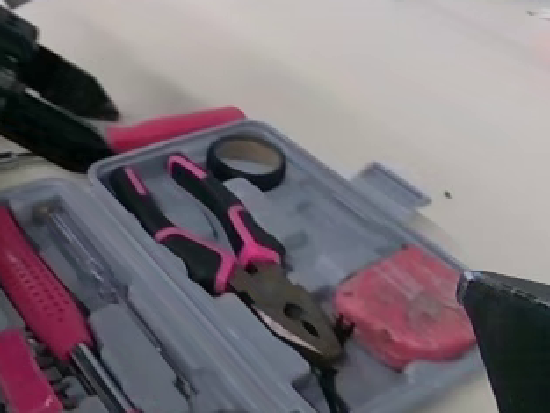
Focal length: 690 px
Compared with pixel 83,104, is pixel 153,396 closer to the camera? Yes.
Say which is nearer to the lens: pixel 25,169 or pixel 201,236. The closer one is pixel 201,236.
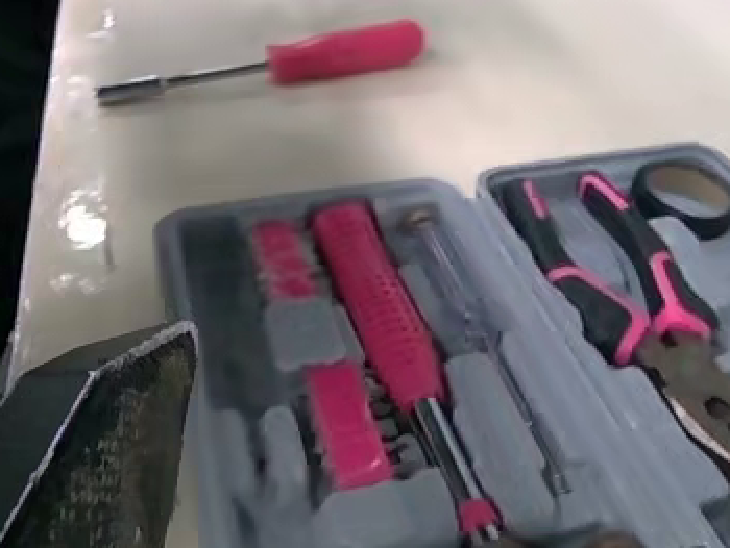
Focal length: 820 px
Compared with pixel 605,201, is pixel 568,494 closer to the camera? Yes.
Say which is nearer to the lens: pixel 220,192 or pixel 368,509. The closer one is pixel 368,509.
